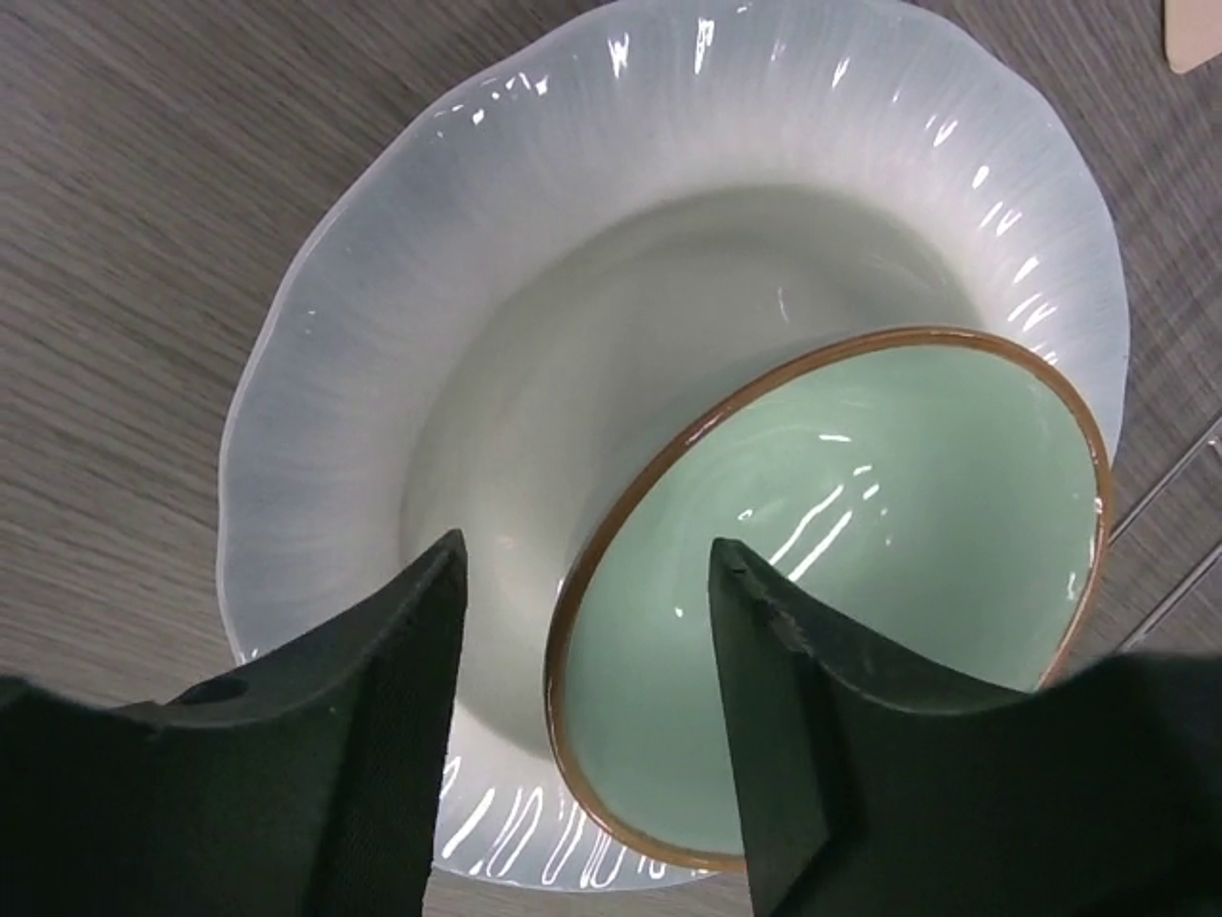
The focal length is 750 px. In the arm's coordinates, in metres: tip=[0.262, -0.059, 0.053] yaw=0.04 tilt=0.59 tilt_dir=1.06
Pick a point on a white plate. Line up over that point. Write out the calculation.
White plate: at (652, 106)
Going straight down, the gripper lands at: (541, 476)
Gap right in the picture ≈ 0.010 m
Gap up in the picture ≈ 0.082 m
Picture right, in the arm's axes = (cos(yaw), sin(yaw)) = (cos(0.04), sin(0.04)) = (0.999, 0.040)
Picture up, in the arm's axes = (-sin(yaw), cos(yaw)) = (-0.040, 0.999)
Move = gap right × picture right + gap up × picture up = 0.010 × (0.999, 0.040) + 0.082 × (-0.040, 0.999) = (0.007, 0.082) m
New position = tip + move = (0.262, -0.059) + (0.007, 0.082) = (0.269, 0.023) m
Distance to move = √(0.007² + 0.082²) = 0.082 m
Already lined up (within 0.02 m)? 0.082 ≥ 0.02, so no
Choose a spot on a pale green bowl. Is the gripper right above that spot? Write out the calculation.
Pale green bowl: at (913, 472)
Going straight down, the gripper lands at: (541, 476)
Gap right in the picture ≈ 0.073 m
Gap up in the picture ≈ 0.009 m
Picture right, in the arm's axes = (cos(yaw), sin(yaw)) = (cos(0.04), sin(0.04)) = (0.999, 0.040)
Picture up, in the arm's axes = (-sin(yaw), cos(yaw)) = (-0.040, 0.999)
Move = gap right × picture right + gap up × picture up = 0.073 × (0.999, 0.040) + 0.009 × (-0.040, 0.999) = (0.073, 0.012) m
New position = tip + move = (0.262, -0.059) + (0.073, 0.012) = (0.335, -0.047) m
Distance to move = √(0.073² + 0.012²) = 0.074 m
Lined up (within 0.02 m)? 0.074 ≥ 0.02, so no
